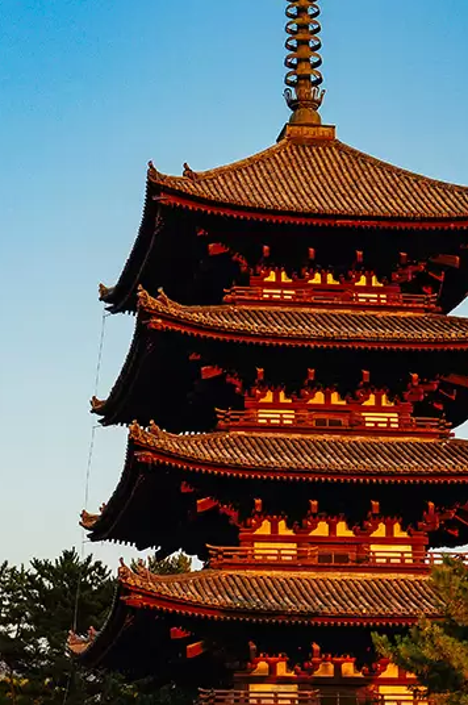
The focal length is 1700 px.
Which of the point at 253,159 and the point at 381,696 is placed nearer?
the point at 381,696

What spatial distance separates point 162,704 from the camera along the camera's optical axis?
7419cm

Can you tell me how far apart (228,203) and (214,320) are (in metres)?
3.30

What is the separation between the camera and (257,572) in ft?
133

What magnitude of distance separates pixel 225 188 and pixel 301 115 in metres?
7.20

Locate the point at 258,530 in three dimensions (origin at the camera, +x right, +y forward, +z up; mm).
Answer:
(592, 41361, -4325)

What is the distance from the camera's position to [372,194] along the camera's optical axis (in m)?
45.5

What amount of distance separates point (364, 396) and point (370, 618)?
7.02 m

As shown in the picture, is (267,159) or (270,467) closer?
(270,467)

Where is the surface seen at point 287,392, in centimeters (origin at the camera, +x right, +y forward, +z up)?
(135, 4322, -102)

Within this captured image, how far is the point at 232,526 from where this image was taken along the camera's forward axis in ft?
137

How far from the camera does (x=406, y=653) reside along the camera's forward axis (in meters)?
31.4

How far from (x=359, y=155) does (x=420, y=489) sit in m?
11.8

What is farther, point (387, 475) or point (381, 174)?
point (381, 174)

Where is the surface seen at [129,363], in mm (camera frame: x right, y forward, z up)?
(-2813, 45877, -299)

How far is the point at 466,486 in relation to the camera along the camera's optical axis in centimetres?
4115

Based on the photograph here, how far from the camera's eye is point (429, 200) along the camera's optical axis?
45507 mm

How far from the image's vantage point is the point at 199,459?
39.7m

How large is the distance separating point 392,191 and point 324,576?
37.1 ft

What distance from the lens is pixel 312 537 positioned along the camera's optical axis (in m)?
41.4

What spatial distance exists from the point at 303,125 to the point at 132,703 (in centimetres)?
3657
